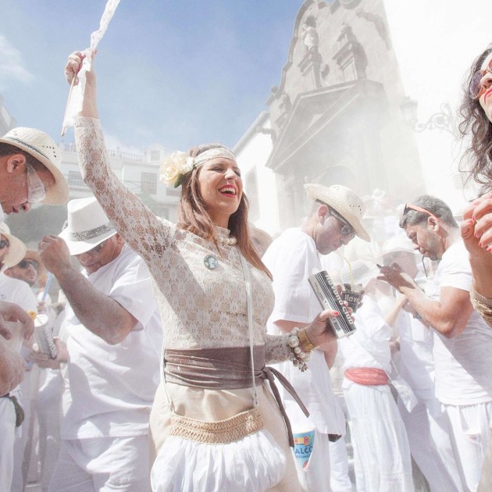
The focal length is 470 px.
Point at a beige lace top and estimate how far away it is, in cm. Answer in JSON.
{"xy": [182, 264], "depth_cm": 87.6}
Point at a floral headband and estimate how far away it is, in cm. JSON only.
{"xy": [187, 164], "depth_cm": 105.3}
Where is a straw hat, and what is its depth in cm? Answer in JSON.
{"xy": [32, 148], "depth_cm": 118.8}
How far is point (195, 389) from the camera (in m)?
0.796
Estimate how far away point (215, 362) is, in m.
0.811
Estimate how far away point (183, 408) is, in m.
0.791
